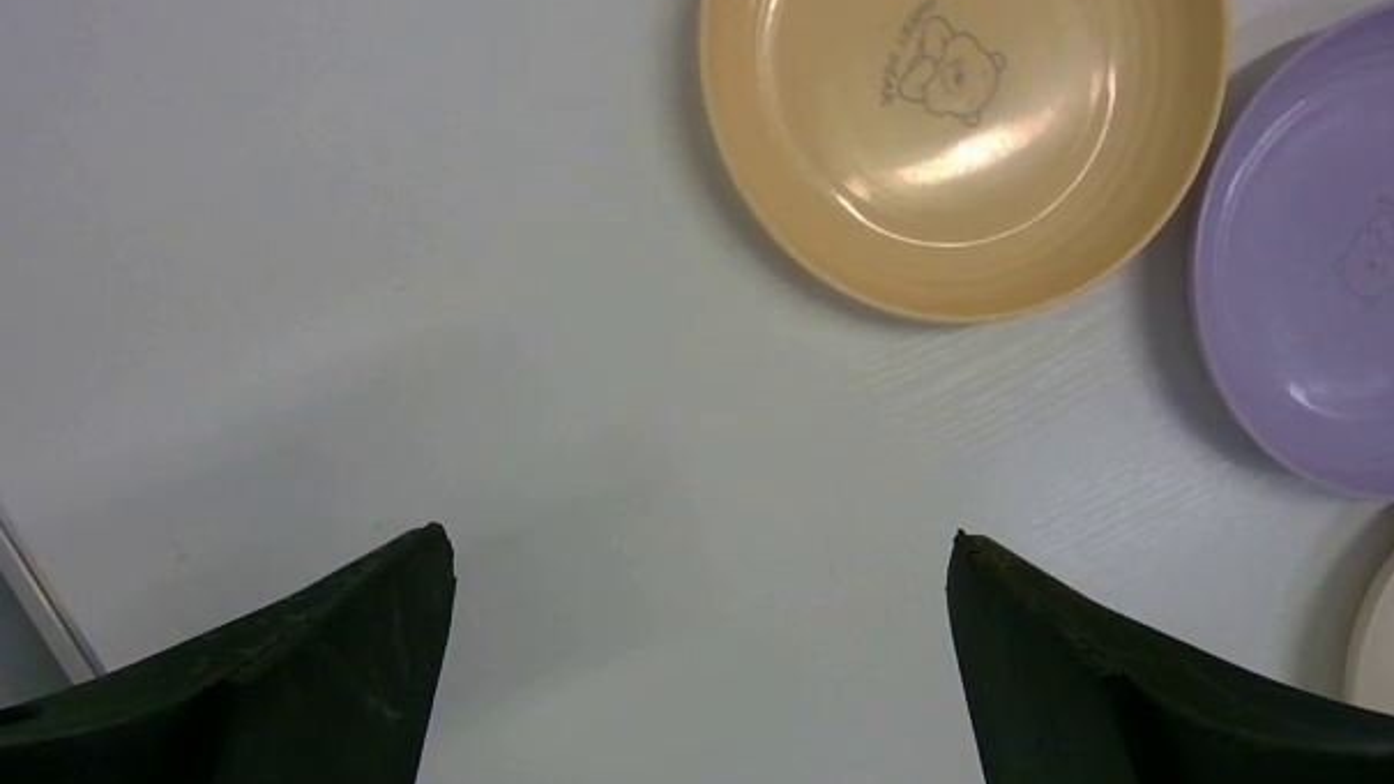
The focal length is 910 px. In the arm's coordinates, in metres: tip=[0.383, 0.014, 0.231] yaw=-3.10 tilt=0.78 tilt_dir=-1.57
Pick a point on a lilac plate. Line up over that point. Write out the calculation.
Lilac plate: at (1332, 245)
Spot straight below the gripper: (703, 439)
Offset right in the image ≈ 0.259 m
Offset up in the image ≈ 0.078 m
Image right, in the arm's axes = (cos(yaw), sin(yaw)) = (cos(-3.10), sin(-3.10)) = (-0.999, -0.042)
Image up, in the arm's axes = (-sin(yaw), cos(yaw)) = (0.042, -0.999)
Move = offset right · image right + offset up · image up = 0.259 · (-0.999, -0.042) + 0.078 · (0.042, -0.999) = (-0.255, -0.089) m
Target = tip + move = (0.383, 0.014) + (-0.255, -0.089) = (0.128, -0.075) m
Distance to move = √((-0.255)² + (-0.089)²) = 0.270 m
Lined up before moving (within 0.02 m)? 0.270 ≥ 0.02, so no
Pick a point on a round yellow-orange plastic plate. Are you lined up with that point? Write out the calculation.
Round yellow-orange plastic plate: at (964, 84)
Spot straight below the gripper: (703, 439)
Offset right in the image ≈ 0.103 m
Offset up in the image ≈ 0.139 m
Image right, in the arm's axes = (cos(yaw), sin(yaw)) = (cos(-3.10), sin(-3.10)) = (-0.999, -0.042)
Image up, in the arm's axes = (-sin(yaw), cos(yaw)) = (0.042, -0.999)
Move = offset right · image right + offset up · image up = 0.103 · (-0.999, -0.042) + 0.139 · (0.042, -0.999) = (-0.097, -0.143) m
Target = tip + move = (0.383, 0.014) + (-0.097, -0.143) = (0.286, -0.129) m
Distance to move = √((-0.097)² + (-0.143)²) = 0.173 m
Lined up (within 0.02 m)? 0.173 ≥ 0.02, so no
